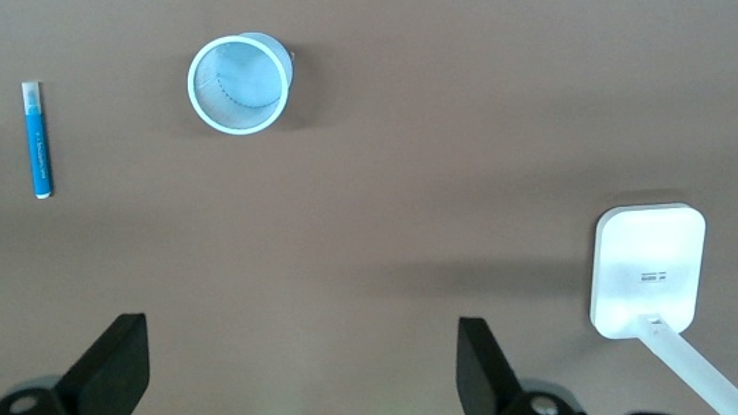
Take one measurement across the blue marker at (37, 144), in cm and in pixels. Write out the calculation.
Physical span ≈ 13.1 cm
Endpoints: (29, 81), (44, 197)
Apparent span = √((44 − 29)² + (197 − 81)²) = 117 px
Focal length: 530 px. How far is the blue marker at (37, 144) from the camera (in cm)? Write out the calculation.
Distance = focal length × physical span / apparent span = 530 × 13.1 / 117 = 59.3 cm
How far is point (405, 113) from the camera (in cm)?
57.8
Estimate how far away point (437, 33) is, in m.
0.556
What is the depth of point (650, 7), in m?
0.549
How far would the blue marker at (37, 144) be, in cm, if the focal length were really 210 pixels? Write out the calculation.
Distance = focal length × physical span / apparent span = 210 × 13.1 / 117 = 23.5 cm
